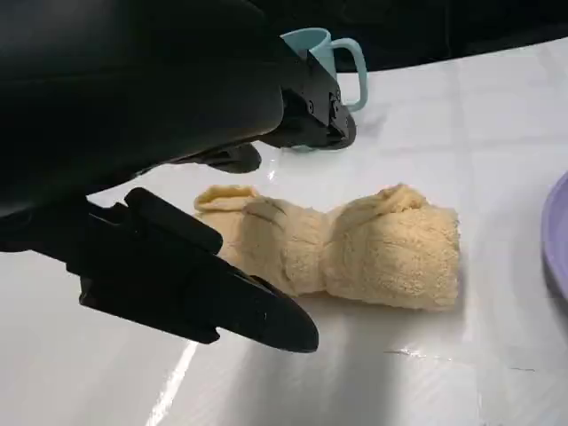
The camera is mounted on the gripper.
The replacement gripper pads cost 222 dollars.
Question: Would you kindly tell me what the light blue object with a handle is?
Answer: It appears to be a light blue mug.

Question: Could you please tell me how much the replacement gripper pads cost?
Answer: The replacement gripper pads cost 222 dollars.

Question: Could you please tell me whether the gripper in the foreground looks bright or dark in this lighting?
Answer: The gripper looks very dark, with little detail visible across much of it.

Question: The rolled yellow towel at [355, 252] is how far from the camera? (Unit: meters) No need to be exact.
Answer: The rolled yellow towel at [355, 252] sits about 0.19 m away.

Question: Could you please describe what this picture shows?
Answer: A black robot gripper reaches over a white surface holding a rolled pale yellow towel, with a light blue mug behind it and part of a purple object at the right edge.

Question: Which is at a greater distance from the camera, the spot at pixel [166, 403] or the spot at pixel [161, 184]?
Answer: The spot at pixel [161, 184] is farther.

